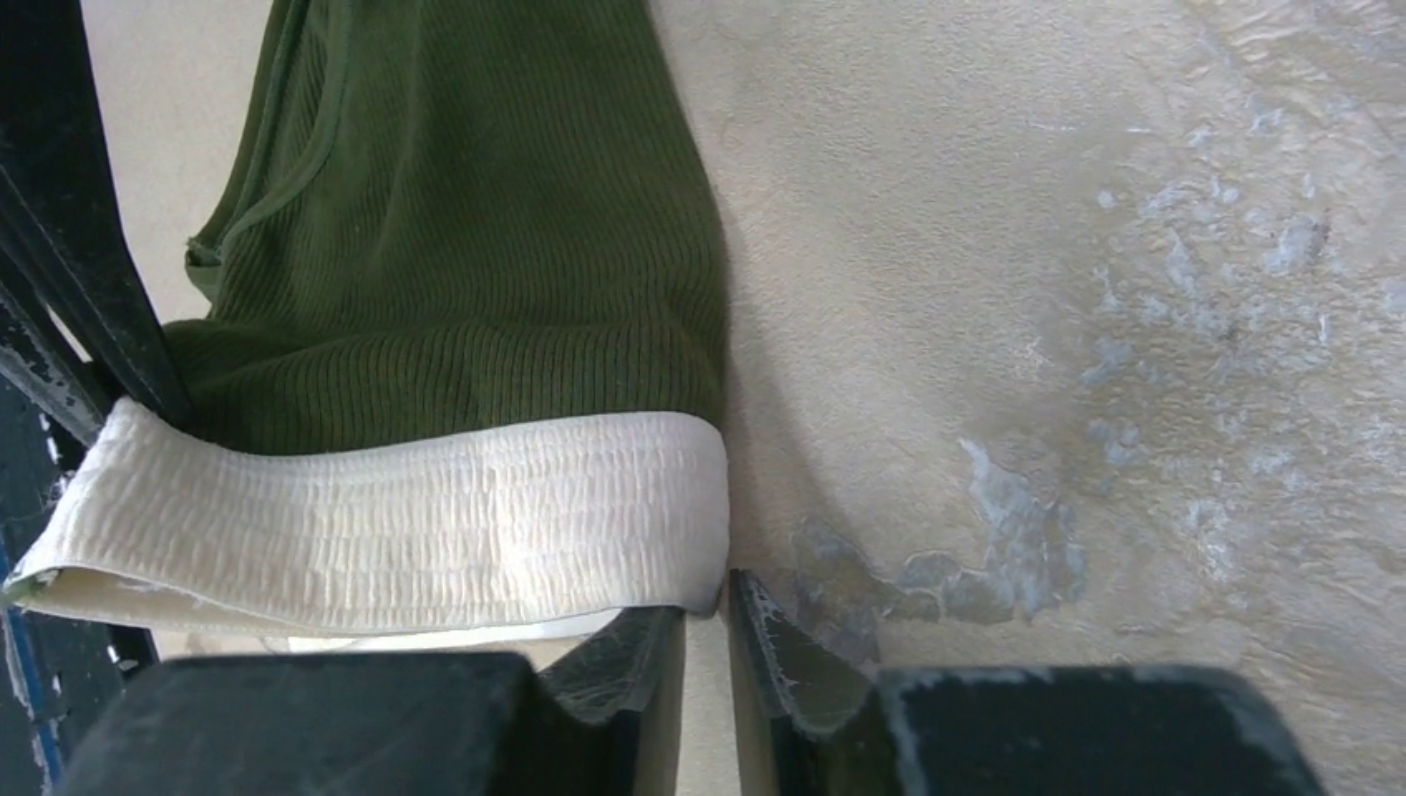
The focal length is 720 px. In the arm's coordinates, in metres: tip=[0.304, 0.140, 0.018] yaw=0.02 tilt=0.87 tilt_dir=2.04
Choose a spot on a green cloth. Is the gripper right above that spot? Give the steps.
Green cloth: pixel (456, 252)
Spot straight below the gripper: (730, 572)
Gap right in the picture ≈ -0.062 m
Gap up in the picture ≈ 0.072 m
Picture right, in the arm's axes = (cos(yaw), sin(yaw)) = (cos(0.02), sin(0.02)) = (1.000, 0.020)
Picture up, in the arm's axes = (-sin(yaw), cos(yaw)) = (-0.020, 1.000)
Move = gap right × picture right + gap up × picture up = -0.062 × (1.000, 0.020) + 0.072 × (-0.020, 1.000) = (-0.063, 0.071) m
Goal = tip + move = (0.304, 0.140) + (-0.063, 0.071) = (0.241, 0.211) m
Length of the move = √((-0.063)² + 0.071²) = 0.095 m
Lined up (within 0.02 m)? 0.095 ≥ 0.02, so no
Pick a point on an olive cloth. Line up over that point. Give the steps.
Olive cloth: pixel (446, 463)
Spot straight below the gripper: (730, 572)
Gap right in the picture ≈ -0.033 m
Gap up in the picture ≈ 0.025 m
Picture right, in the arm's axes = (cos(yaw), sin(yaw)) = (cos(0.02), sin(0.02)) = (1.000, 0.020)
Picture up, in the arm's axes = (-sin(yaw), cos(yaw)) = (-0.020, 1.000)
Move = gap right × picture right + gap up × picture up = -0.033 × (1.000, 0.020) + 0.025 × (-0.020, 1.000) = (-0.034, 0.024) m
Goal = tip + move = (0.304, 0.140) + (-0.034, 0.024) = (0.270, 0.164) m
Length of the move = √((-0.034)² + 0.024²) = 0.042 m
Lined up already (within 0.02 m)? 0.042 ≥ 0.02, so no
